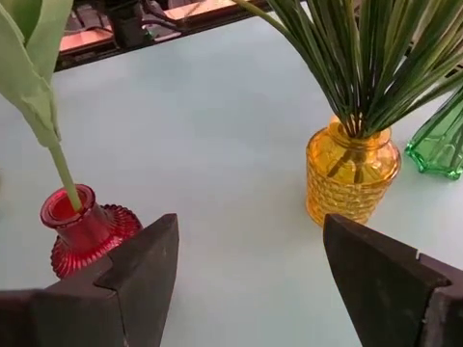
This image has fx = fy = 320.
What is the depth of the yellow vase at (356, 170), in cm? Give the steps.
Actual size ≈ 6.9 cm
Edge pixels: (306, 170), (399, 170)
Apparent size = 399 - 306 = 93 px
Distance from the camera = focal length × actual size / apparent size = 320 × 6.9 / 93 = 23.7 cm
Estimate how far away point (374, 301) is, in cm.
7.7
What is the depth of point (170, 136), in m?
0.40
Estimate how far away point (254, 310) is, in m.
0.25
